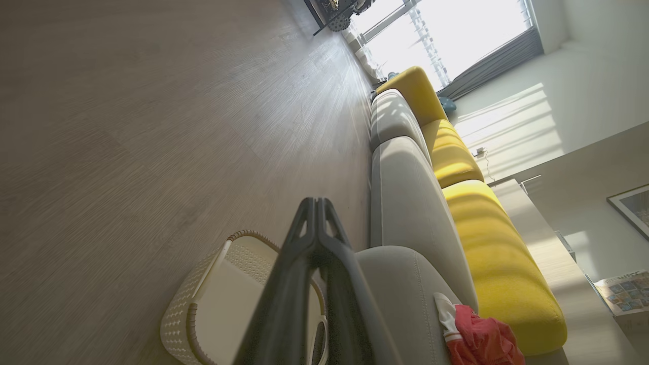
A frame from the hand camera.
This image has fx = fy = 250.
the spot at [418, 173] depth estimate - 1.4m
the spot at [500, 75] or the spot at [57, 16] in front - the spot at [57, 16]
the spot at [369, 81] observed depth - 3.5m
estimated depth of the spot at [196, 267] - 0.5m
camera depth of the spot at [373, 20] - 3.5m
